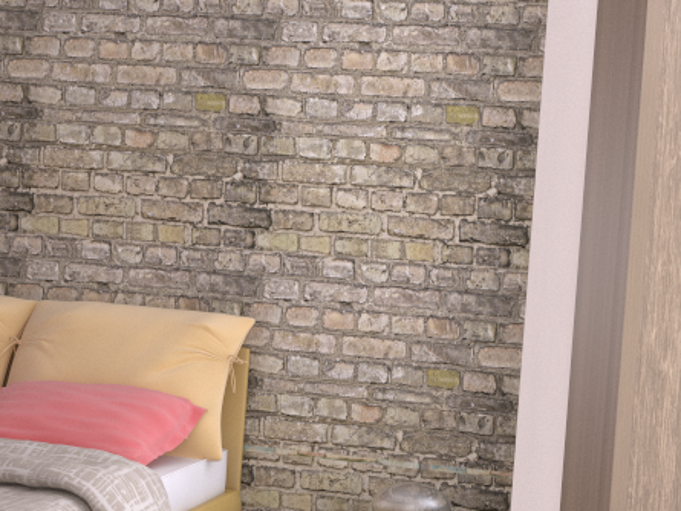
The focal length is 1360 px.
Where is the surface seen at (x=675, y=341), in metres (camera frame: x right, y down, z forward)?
(0.49, 0.13, 1.98)

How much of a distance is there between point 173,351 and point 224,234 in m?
0.53

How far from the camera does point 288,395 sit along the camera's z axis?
527cm

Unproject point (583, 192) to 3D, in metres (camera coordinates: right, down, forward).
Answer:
(0.37, -0.10, 2.04)

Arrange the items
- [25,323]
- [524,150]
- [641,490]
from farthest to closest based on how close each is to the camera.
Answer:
[25,323]
[524,150]
[641,490]

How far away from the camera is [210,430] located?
499 centimetres

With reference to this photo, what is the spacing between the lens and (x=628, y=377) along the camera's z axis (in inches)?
76.5

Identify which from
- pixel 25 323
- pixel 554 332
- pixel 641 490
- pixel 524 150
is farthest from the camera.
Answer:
pixel 25 323

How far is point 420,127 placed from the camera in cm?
516

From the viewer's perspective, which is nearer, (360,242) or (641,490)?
(641,490)

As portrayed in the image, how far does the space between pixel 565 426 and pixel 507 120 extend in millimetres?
3093

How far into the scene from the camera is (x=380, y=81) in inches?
204

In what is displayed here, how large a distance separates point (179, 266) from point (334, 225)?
2.13ft

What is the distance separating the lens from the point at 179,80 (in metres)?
5.38

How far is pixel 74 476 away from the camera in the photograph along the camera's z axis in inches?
153

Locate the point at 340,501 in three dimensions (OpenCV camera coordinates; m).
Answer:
(0.00, 0.95, 5.21)

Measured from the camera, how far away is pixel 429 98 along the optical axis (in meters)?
5.15

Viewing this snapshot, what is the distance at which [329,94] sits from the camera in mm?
5240

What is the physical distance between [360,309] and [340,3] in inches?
46.4

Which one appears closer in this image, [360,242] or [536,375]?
[536,375]

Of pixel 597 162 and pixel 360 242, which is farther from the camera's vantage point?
pixel 360 242

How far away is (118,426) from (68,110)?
1450 millimetres

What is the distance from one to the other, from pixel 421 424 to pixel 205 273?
1.04 metres
